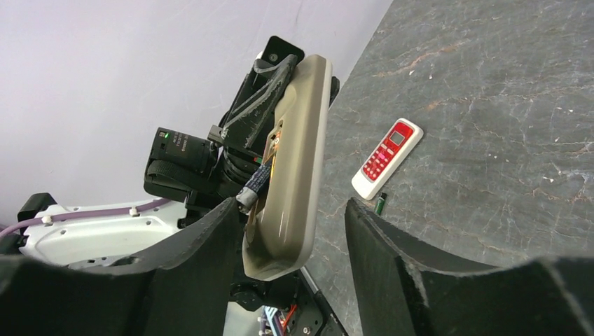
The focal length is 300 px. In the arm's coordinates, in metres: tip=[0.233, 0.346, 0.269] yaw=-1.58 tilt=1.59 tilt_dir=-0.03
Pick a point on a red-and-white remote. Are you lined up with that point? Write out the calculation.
Red-and-white remote: pixel (387, 158)
Where the gripper would land, going straight down: (292, 202)
Gap right in the picture ≈ -0.075 m, ignoring height (the point only appears right of the landing spot because of the viewpoint)
Gap up in the picture ≈ 0.220 m
Picture right, in the arm's axes = (cos(yaw), sin(yaw)) = (cos(-1.58), sin(-1.58)) = (-0.009, -1.000)
Picture up, in the arm's axes = (-sin(yaw), cos(yaw)) = (1.000, -0.009)
Move = gap right × picture right + gap up × picture up = -0.075 × (-0.009, -1.000) + 0.220 × (1.000, -0.009) = (0.221, 0.073) m
New position = tip + move = (0.233, 0.346) + (0.221, 0.073) = (0.454, 0.419) m
Distance to move = √(0.221² + 0.073²) = 0.233 m
Lined up (within 0.02 m)? 0.233 ≥ 0.02, so no
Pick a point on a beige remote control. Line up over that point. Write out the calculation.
Beige remote control: pixel (295, 155)
Where the gripper would land, going straight down: (292, 202)
Gap right in the picture ≈ 0.018 m
Gap up in the picture ≈ 0.012 m
Picture right, in the arm's axes = (cos(yaw), sin(yaw)) = (cos(-1.58), sin(-1.58)) = (-0.009, -1.000)
Picture up, in the arm's axes = (-sin(yaw), cos(yaw)) = (1.000, -0.009)
Move = gap right × picture right + gap up × picture up = 0.018 × (-0.009, -1.000) + 0.012 × (1.000, -0.009) = (0.012, -0.018) m
New position = tip + move = (0.233, 0.346) + (0.012, -0.018) = (0.245, 0.328) m
Distance to move = √(0.012² + (-0.018)²) = 0.022 m
Lined up to begin with (within 0.02 m)? 0.022 ≥ 0.02, so no
